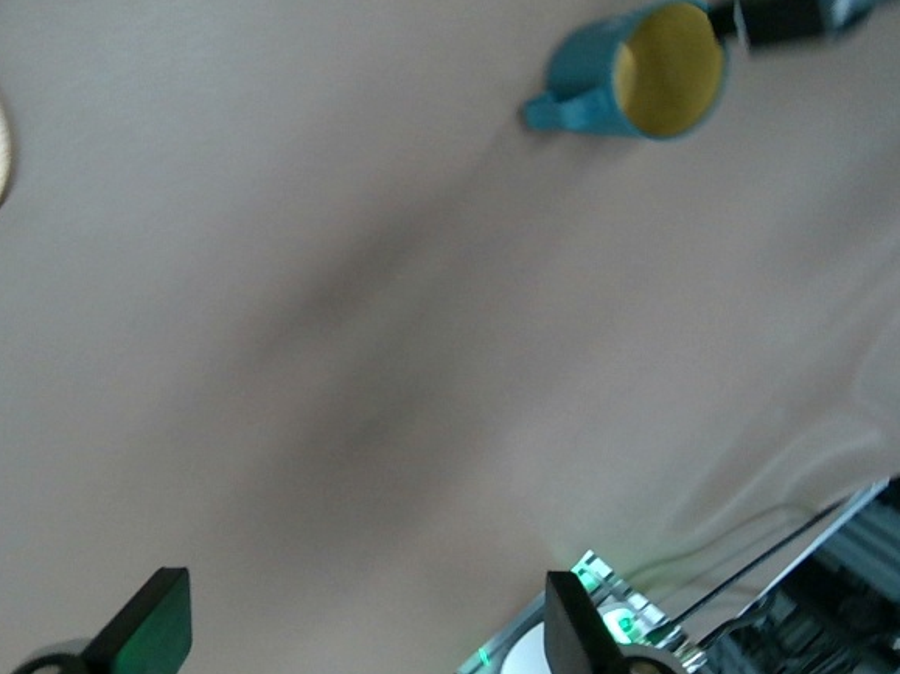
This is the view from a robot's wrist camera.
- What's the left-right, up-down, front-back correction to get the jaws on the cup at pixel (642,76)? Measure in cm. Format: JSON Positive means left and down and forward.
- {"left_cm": -17.8, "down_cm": -23.7, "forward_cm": 28.5}
